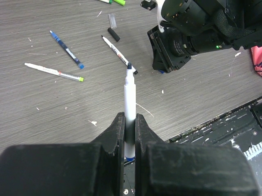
Could you figure out which of the point at x=236, y=143 and the white-barrelled pen @ x=130, y=91 is farther away? Answer in a sentence.
Between the point at x=236, y=143 and the white-barrelled pen @ x=130, y=91, the greater distance from the camera belongs to the point at x=236, y=143.
i need the depth for the point at x=188, y=164
Measure in millimetres. Roughly is fine. Answer in a sentence.
Measured from the camera, the point at x=188, y=164 is 32 mm away.
What is the distance between the camera and the counter @ x=196, y=106? Measure in millimetres. Roughly is fine. Answer in a sentence.
The counter @ x=196, y=106 appears at a camera distance of 432 mm.
Give me the depth of the point at x=222, y=42. Measure in millimetres. Roughly is fine. Answer in a sentence.
The range from the camera to the point at x=222, y=42 is 231 mm.
How far do you reckon the counter @ x=196, y=106 is from the white-barrelled pen @ x=130, y=91? Measure in millimetres. Roughly is fine. Answer in a sentence.
The white-barrelled pen @ x=130, y=91 lies at a distance from the counter @ x=196, y=106 of about 354 mm.
How much distance separates the camera from the point at x=26, y=131? Measure in millimetres. Roughly is fine. Answer in a sentence.
From the viewpoint of this photo, the point at x=26, y=131 is 323 mm away.
